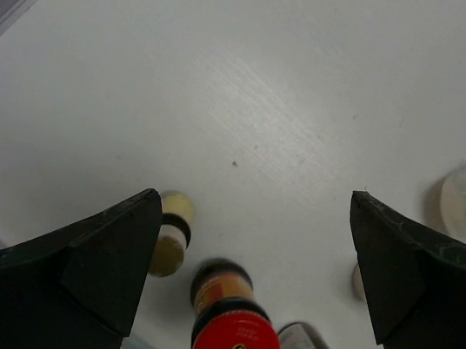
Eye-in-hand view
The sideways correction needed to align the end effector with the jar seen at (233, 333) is 2 centimetres to the left.
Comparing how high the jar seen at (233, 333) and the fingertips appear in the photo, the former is lower.
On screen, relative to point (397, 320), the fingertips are higher.
